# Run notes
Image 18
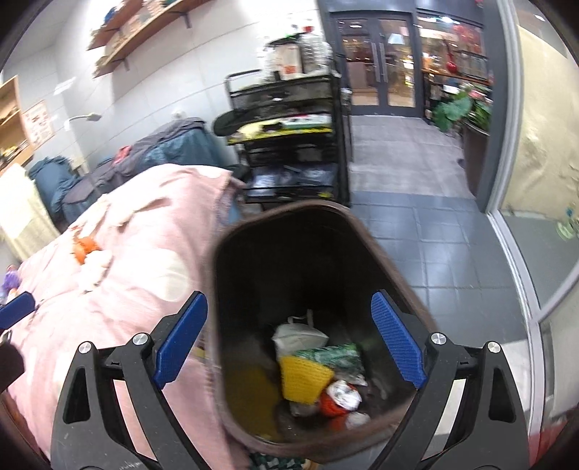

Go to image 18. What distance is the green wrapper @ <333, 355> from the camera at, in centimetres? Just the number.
37.5

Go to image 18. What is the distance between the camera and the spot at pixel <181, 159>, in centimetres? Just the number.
96.3

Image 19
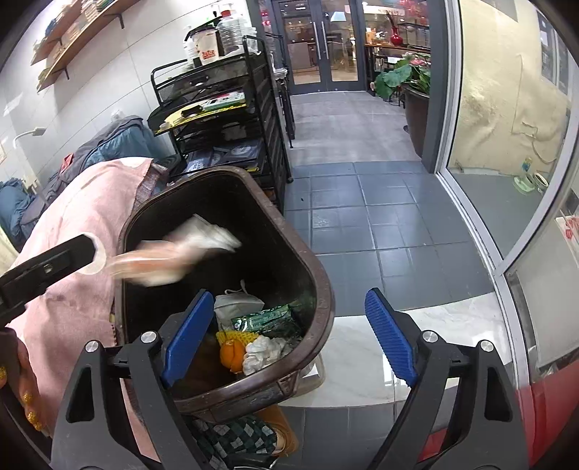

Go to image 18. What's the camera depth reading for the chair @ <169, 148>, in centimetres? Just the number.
89.6

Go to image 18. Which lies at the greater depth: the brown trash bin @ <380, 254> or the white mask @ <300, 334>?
white mask

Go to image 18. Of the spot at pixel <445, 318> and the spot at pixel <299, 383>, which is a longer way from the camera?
spot at pixel <445, 318>

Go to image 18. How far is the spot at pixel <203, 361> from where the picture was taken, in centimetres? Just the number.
17.1

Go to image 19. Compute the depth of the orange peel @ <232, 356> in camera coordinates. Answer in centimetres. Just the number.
33.4

